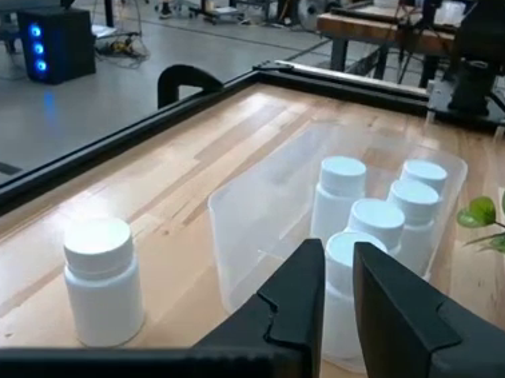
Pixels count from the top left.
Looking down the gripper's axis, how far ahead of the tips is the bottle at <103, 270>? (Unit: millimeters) 109 mm
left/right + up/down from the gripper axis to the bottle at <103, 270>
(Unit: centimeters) left: 12.0 cm, down: 6.6 cm
